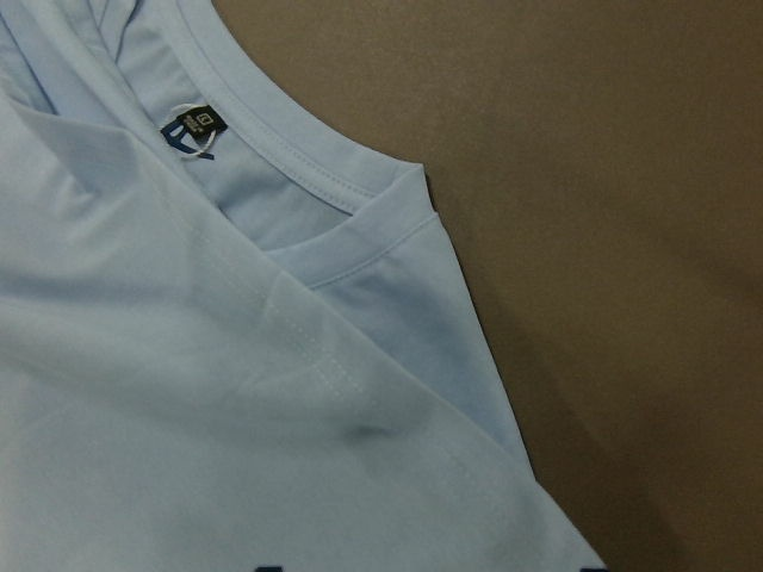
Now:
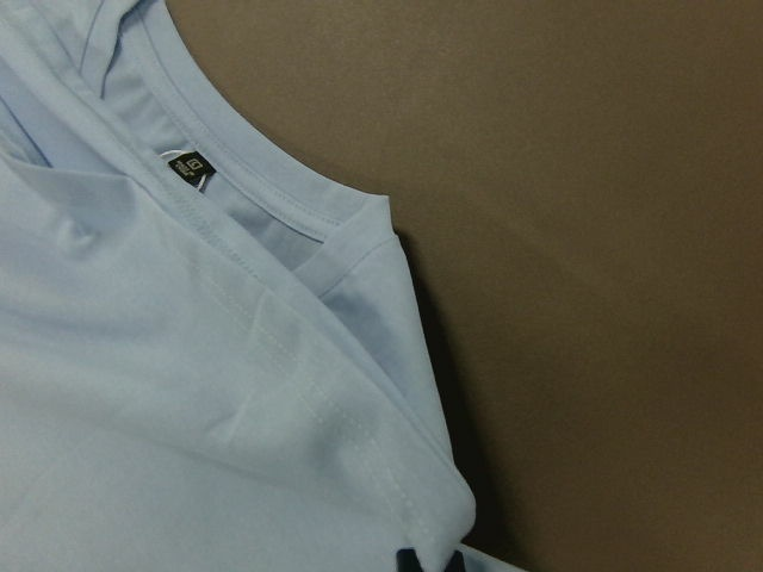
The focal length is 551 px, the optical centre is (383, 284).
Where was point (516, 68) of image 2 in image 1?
out of view
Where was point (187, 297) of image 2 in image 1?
[256, 247]
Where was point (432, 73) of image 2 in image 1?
out of view
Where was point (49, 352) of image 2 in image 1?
[100, 309]
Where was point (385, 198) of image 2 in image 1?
moved
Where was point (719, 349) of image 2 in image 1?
out of view
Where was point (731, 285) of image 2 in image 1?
out of view
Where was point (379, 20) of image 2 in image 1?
out of view
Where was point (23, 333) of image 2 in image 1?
[73, 288]
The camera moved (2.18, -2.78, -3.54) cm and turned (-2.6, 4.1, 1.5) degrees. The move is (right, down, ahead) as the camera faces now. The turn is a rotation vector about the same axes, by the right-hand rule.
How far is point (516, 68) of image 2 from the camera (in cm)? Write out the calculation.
Same point in image 1: out of view, so can't triangulate
Depth by eye ≈ 21.5 cm
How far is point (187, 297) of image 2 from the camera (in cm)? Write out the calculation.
Same point in image 1: (256, 247)
Lens distortion: small
With the camera's turn undone = (256, 247) rotated by (2.6, -4.1, -1.5) degrees = (212, 225)
Parallax in y = 225 - 297 = -72 px
Pixels from centre = 225 - 284 = -59 px
Depth = (focal length · move down - pixels from centre · move ahead) / parallax = (551 · (-2.78) - (-59) · (-3.54)) / (-72) = (-1531.78 - 208.86) / (-72) = -1740.64 / (-72) = 24.2 cm
